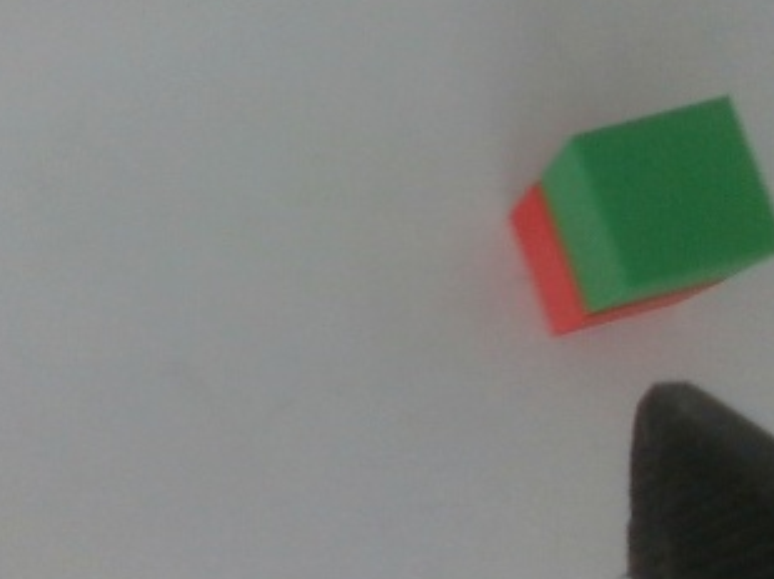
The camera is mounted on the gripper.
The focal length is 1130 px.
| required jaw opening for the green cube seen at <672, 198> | 2.4 inches |
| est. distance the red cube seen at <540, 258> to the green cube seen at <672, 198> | 3.5 inches |
